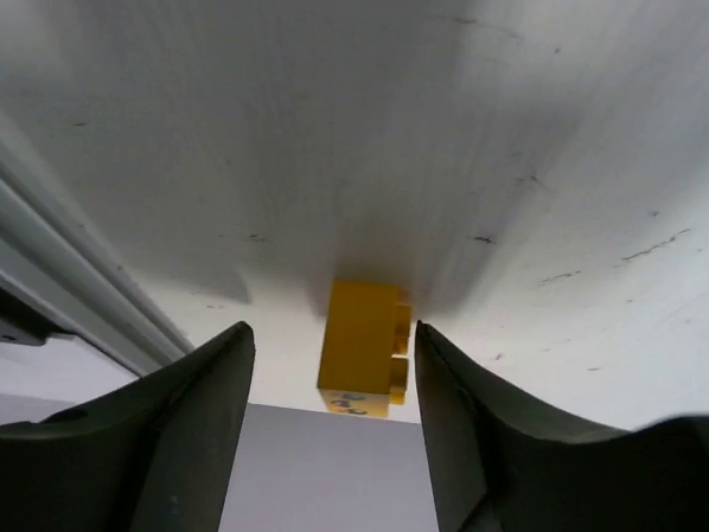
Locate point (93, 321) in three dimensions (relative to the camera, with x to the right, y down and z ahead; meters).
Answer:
(-0.120, 0.026, 0.210)

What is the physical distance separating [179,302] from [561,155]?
134mm

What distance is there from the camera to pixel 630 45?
0.063 meters

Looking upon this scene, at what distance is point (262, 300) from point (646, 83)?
120 millimetres

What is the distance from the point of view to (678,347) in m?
0.149

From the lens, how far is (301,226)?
11.2 centimetres

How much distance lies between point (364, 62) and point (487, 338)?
4.51 inches

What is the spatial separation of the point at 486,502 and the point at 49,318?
20.1 cm

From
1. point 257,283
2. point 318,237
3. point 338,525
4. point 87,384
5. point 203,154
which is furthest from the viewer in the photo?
point 338,525

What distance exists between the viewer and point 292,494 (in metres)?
0.338

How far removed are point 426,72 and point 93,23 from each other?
0.167 ft

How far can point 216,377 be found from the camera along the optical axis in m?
0.105

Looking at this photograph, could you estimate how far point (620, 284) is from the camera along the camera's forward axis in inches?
4.63

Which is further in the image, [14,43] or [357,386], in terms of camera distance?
[357,386]

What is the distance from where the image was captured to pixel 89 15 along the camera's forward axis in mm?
69

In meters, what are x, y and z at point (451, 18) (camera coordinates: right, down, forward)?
(0.013, -0.033, 0.063)

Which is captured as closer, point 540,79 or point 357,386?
point 540,79

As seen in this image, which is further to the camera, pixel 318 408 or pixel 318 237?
pixel 318 408

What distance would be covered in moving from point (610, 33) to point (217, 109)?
62 mm

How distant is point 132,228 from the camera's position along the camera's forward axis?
0.123 m

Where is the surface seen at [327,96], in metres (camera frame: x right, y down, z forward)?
(-0.004, -0.028, 0.077)

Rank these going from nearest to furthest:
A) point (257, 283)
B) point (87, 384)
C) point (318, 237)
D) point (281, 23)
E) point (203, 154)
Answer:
1. point (281, 23)
2. point (203, 154)
3. point (318, 237)
4. point (257, 283)
5. point (87, 384)

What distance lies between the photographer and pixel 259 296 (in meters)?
0.153
